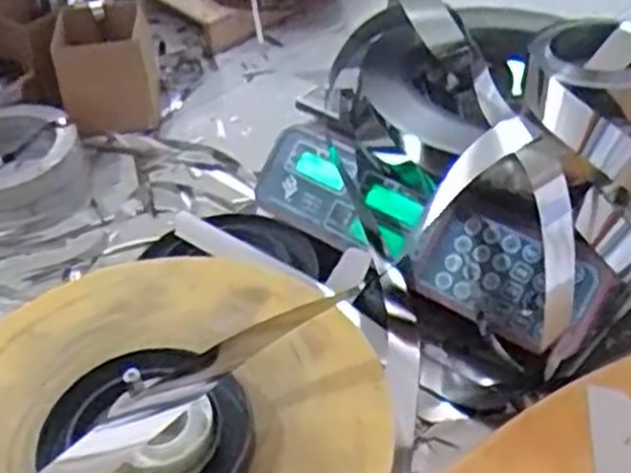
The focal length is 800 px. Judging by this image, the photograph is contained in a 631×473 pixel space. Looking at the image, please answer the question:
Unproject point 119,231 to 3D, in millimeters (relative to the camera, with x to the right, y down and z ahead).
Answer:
(-465, -12, 1887)

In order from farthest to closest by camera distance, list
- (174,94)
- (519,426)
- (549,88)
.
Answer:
(174,94) > (549,88) > (519,426)

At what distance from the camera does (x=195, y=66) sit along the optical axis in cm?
238.7

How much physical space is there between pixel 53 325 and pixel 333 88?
12.56 inches

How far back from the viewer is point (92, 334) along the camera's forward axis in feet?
2.059

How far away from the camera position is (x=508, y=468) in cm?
51.0

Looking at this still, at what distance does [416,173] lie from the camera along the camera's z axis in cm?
69.0

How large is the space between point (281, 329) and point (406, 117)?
247 mm

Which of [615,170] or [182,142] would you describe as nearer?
[615,170]

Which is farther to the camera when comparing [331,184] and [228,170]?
[228,170]

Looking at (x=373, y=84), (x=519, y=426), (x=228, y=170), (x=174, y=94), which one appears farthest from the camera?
(x=174, y=94)

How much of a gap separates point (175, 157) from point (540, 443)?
1.638 metres

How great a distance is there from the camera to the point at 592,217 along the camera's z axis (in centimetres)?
61.4

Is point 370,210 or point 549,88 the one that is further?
point 370,210

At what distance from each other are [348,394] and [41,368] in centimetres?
23.0

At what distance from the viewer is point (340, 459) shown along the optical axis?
20.72 inches

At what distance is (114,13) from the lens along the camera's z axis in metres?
2.435

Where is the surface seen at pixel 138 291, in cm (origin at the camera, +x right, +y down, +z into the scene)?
(-14.8, 4.6, 66.6)

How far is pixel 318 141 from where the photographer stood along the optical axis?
0.752m

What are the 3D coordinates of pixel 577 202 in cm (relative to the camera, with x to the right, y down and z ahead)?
(20.0, -2.6, 60.9)

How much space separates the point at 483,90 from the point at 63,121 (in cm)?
166.3

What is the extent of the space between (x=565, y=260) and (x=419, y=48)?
0.237 meters

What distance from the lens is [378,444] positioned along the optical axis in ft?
1.760
